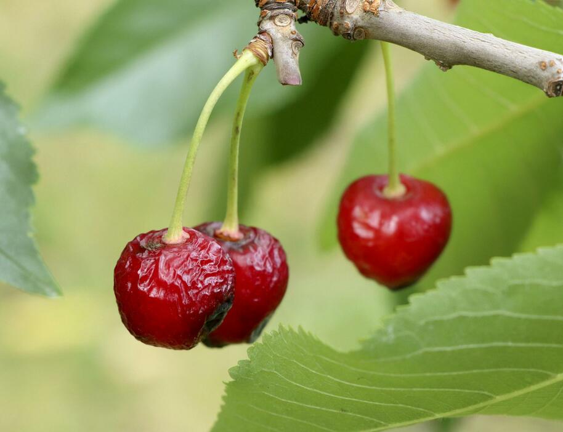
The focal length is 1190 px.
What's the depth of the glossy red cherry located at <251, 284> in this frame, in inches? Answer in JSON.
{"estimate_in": 8.9}
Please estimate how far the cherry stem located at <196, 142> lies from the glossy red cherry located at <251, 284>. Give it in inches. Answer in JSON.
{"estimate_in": 1.4}
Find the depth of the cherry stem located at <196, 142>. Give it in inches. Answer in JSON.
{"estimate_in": 7.9}
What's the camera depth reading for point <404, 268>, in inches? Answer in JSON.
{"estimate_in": 9.8}
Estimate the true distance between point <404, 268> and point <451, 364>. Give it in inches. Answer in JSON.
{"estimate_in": 1.8}
